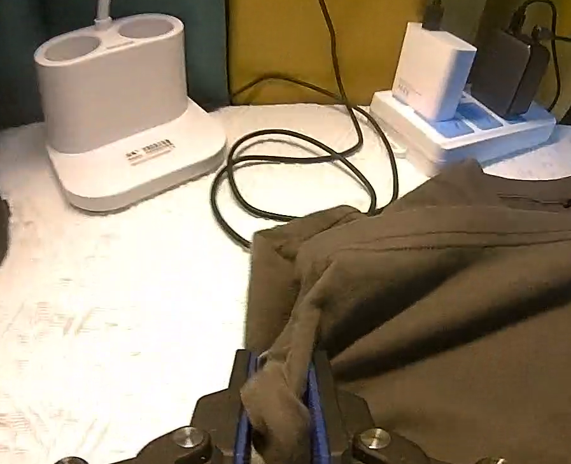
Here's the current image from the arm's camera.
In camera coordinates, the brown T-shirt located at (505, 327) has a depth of 6 inches.
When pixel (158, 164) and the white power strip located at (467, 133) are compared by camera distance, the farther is the white power strip located at (467, 133).
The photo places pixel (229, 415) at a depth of 3 inches.
